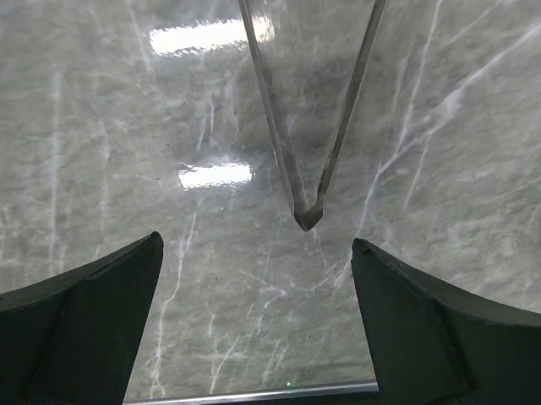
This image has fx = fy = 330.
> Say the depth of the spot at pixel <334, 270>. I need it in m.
around 0.278 metres
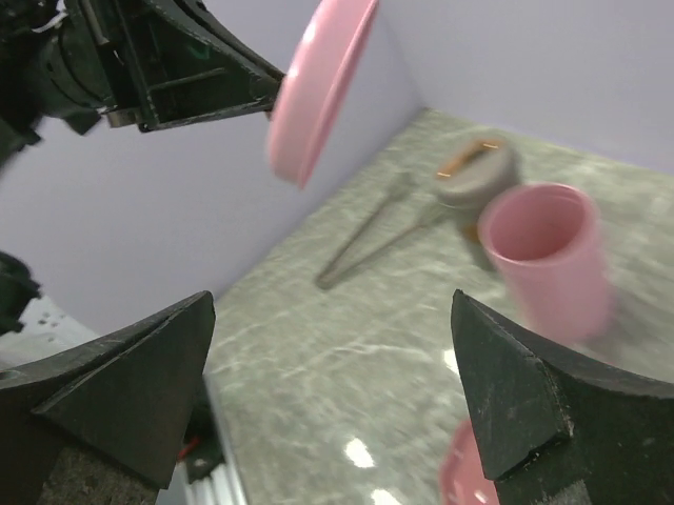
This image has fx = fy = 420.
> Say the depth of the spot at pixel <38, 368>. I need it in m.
around 0.079 metres
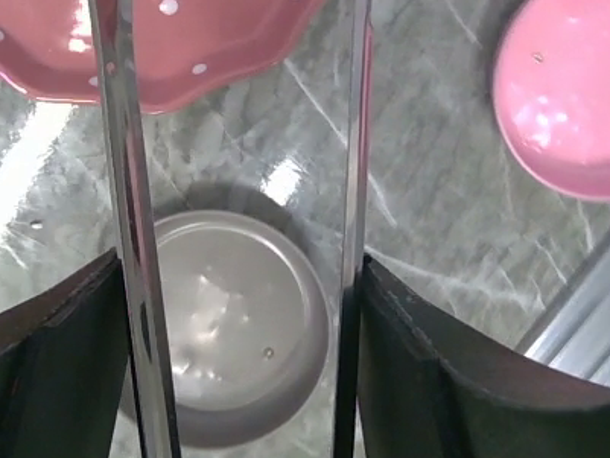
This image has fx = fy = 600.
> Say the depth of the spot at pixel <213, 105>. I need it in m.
around 0.268 metres
